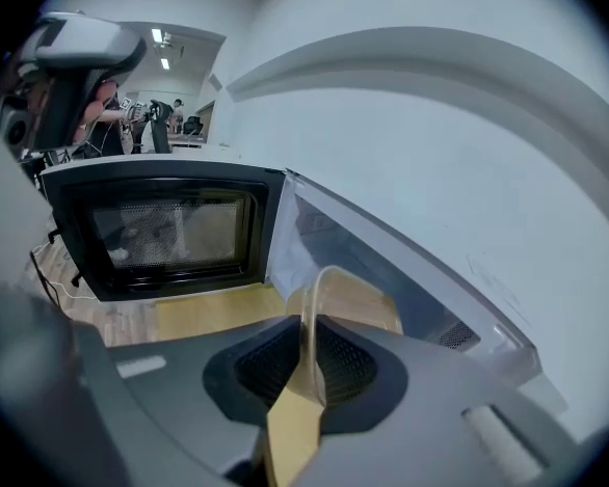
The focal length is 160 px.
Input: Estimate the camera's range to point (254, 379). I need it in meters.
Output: 0.062 m
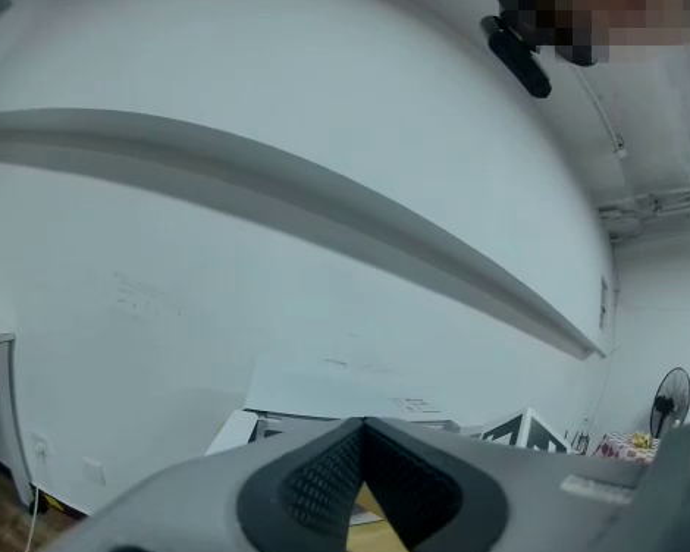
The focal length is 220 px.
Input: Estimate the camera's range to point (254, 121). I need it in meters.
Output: 0.533 m
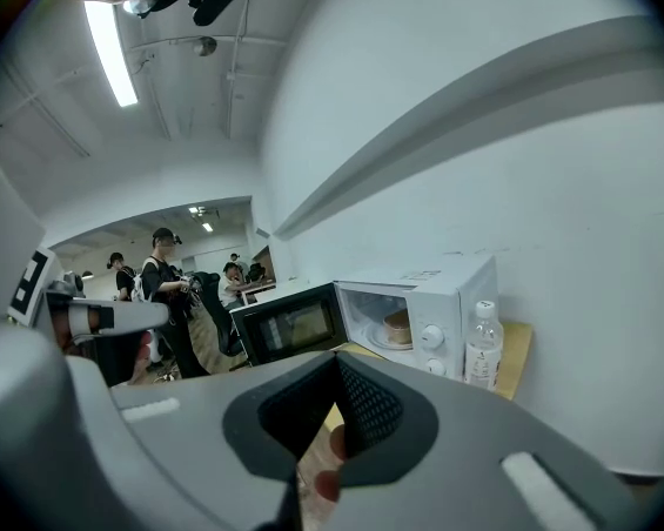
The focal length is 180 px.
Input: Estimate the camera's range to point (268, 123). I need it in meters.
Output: 1.798 m
